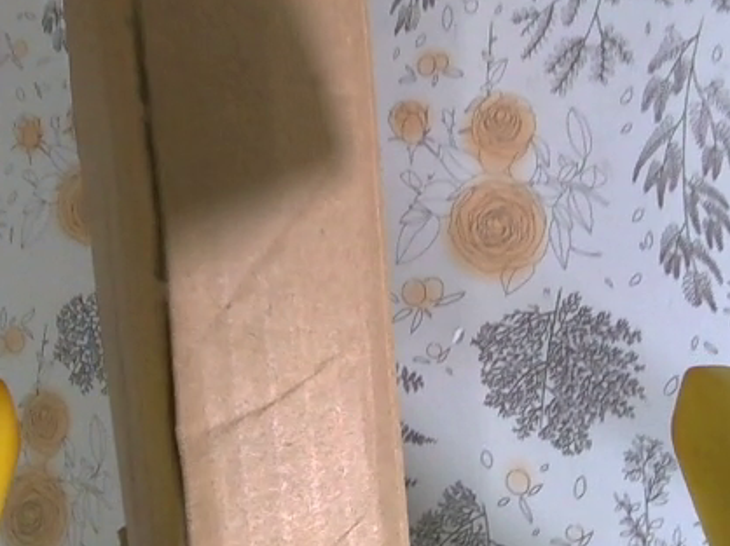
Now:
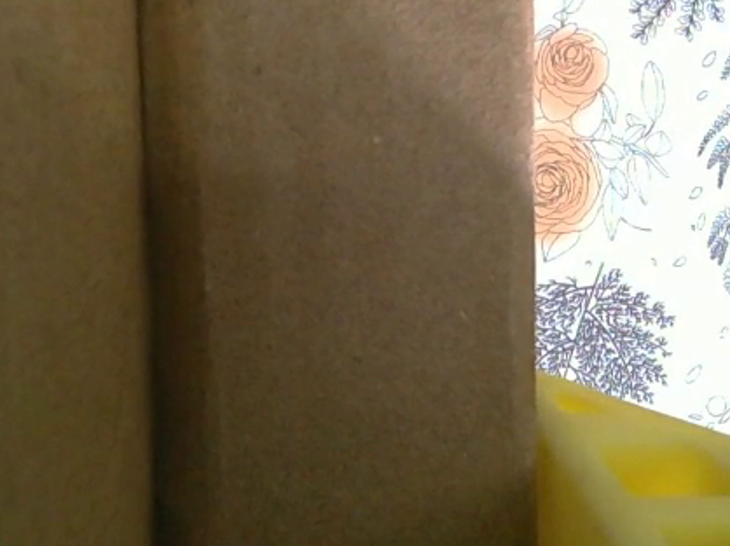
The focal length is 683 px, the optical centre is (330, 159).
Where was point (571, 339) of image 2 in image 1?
[543, 361]
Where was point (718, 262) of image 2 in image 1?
[674, 275]
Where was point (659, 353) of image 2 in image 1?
[631, 367]
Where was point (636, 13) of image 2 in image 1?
[551, 71]
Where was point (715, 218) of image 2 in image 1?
[662, 235]
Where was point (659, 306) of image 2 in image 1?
[622, 323]
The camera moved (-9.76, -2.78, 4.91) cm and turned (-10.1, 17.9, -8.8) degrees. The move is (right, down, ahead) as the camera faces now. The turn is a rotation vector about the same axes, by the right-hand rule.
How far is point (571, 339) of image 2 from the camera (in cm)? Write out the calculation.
Same point in image 1: (543, 361)
Lens distortion: small
Corrected for the turn = (543, 361) rotated by (10.1, -17.9, 8.8) degrees = (298, 242)
Parallax in x = 298 - 571 = -273 px
Pixels from centre = 298 - 330 = -32 px
Depth = (focal length · move right - pixels from centre · move ahead) / parallax = (683 · (-9.76) - (-32) · 4.91) / (-273) = (-6666.08 - (-157.12)) / (-273) = -6508.96 / (-273) = 23.8 cm
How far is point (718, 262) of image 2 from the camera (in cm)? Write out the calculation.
Same point in image 1: (674, 275)
Lens distortion: small
Corrected for the turn = (674, 275) rotated by (10.1, -17.9, 8.8) degrees = (423, 178)
Parallax in x = 423 - 718 = -295 px
Pixels from centre = 423 - 330 = 93 px
Depth = (focal length · move right - pixels from centre · move ahead) / parallax = (683 · (-9.76) - 93 · 4.91) / (-295) = (-6666.08 - 456.63) / (-295) = -7122.71 / (-295) = 24.1 cm
